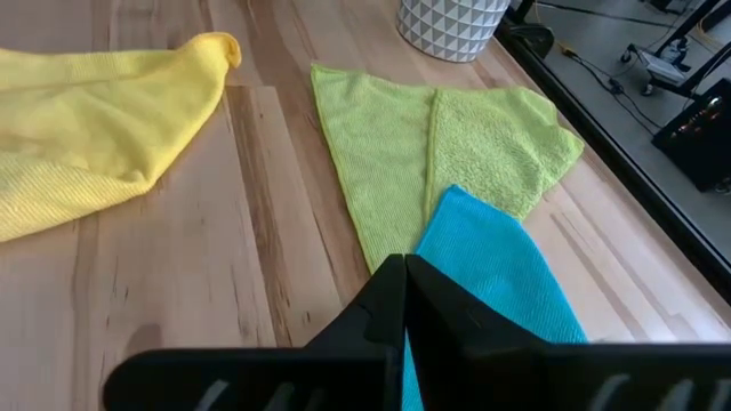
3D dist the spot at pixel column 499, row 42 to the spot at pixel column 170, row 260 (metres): 0.54
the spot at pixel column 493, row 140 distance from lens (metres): 0.39
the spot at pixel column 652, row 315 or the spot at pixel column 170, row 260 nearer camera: spot at pixel column 170, row 260
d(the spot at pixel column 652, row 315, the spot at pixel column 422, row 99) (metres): 0.30
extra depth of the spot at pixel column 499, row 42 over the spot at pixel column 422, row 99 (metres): 0.16
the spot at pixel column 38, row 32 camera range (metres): 0.31
